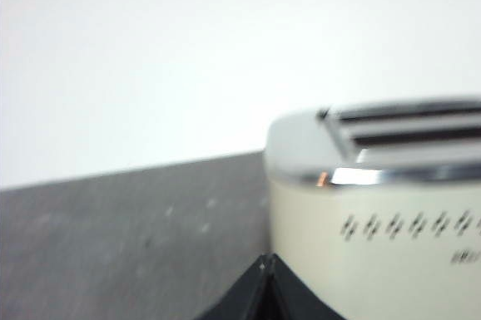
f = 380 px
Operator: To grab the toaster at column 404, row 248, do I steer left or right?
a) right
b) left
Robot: a)
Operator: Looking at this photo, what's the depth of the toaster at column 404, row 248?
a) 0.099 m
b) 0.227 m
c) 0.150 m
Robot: b)
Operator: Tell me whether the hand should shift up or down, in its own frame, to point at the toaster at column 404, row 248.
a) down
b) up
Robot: a)
